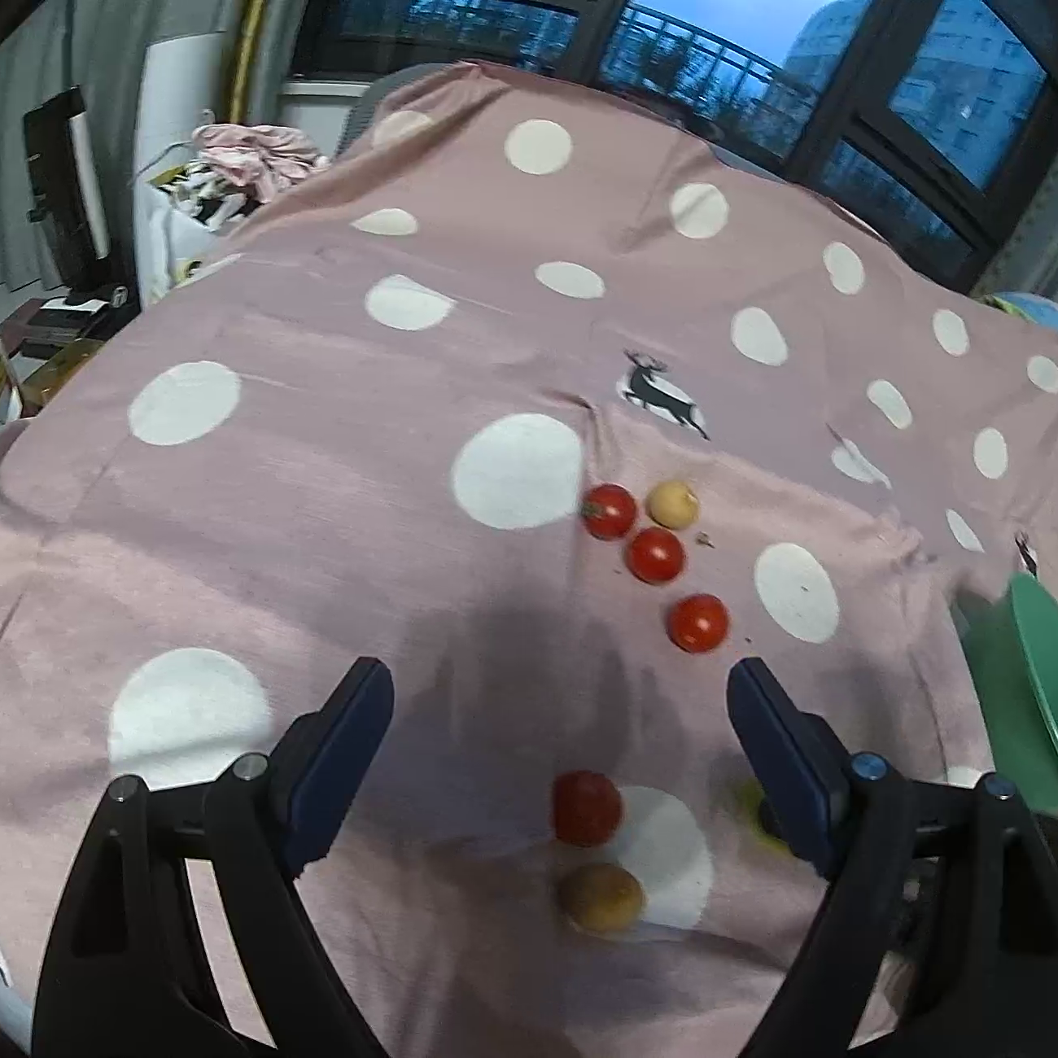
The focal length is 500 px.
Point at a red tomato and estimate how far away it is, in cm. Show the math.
Pixel: (698, 618)
Edge pixels: (692, 596), (703, 651)
Size in pixels = √((703 − 692)² + (651 − 596)²) = 56 px
True size ≈ 2.6 cm
Distance = focal length × true size / size in pixels = 500 × 2.6 / 56 = 23.2 cm
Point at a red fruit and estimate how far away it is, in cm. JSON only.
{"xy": [586, 798], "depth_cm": 14.8}
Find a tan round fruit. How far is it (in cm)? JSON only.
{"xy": [599, 898], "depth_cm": 12.6}
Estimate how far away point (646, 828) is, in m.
0.165
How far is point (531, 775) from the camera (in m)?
0.139
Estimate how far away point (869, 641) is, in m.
0.267
